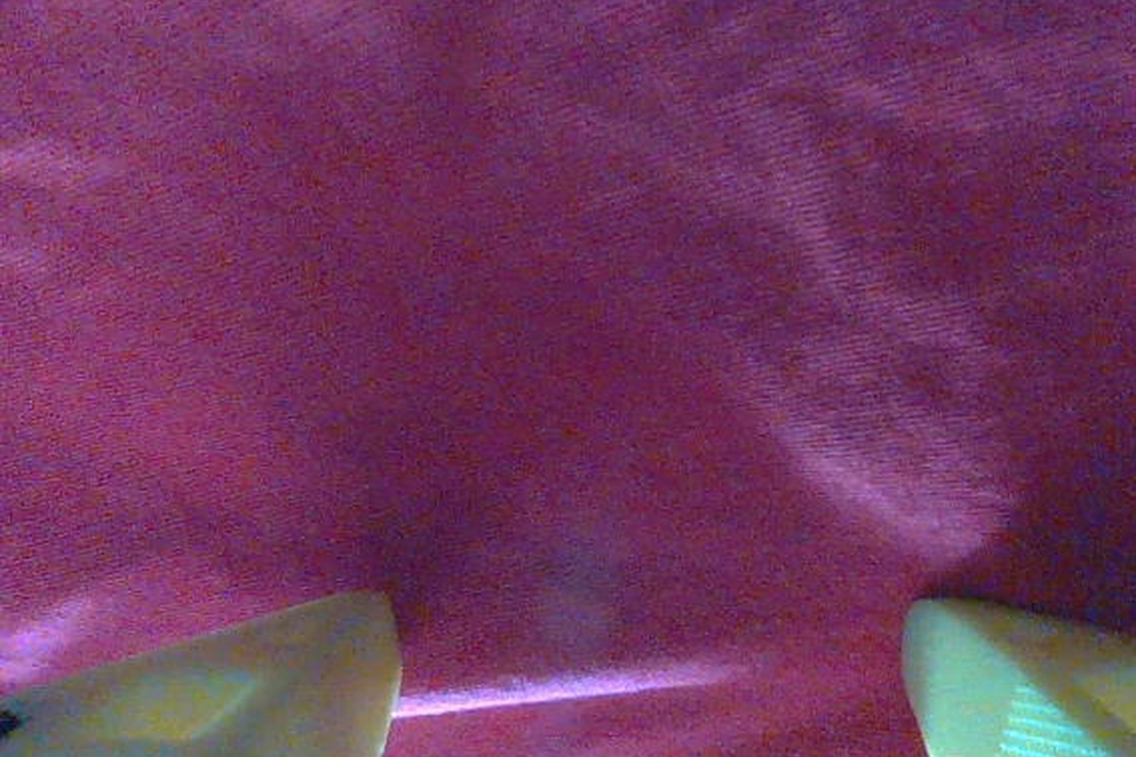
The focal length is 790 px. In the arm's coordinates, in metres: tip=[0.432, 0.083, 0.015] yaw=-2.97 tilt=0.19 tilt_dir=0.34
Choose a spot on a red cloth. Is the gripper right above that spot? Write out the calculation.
Red cloth: pixel (652, 259)
Where the gripper would land: (658, 616)
Gap right in the picture ≈ 0.000 m
Gap up in the picture ≈ 0.047 m
Picture right, in the arm's axes = (cos(yaw), sin(yaw)) = (cos(-2.97), sin(-2.97)) = (-0.985, -0.171)
Picture up, in the arm's axes = (-sin(yaw), cos(yaw)) = (0.171, -0.985)
Move = gap right × picture right + gap up × picture up = 0.000 × (-0.985, -0.171) + 0.047 × (0.171, -0.985) = (0.008, -0.046) m
Goal = tip + move = (0.432, 0.083) + (0.008, -0.046) = (0.440, 0.037) m
Length of the move = √(0.008² + (-0.046)²) = 0.047 m
Lined up (within 0.02 m)? 0.047 ≥ 0.02, so no
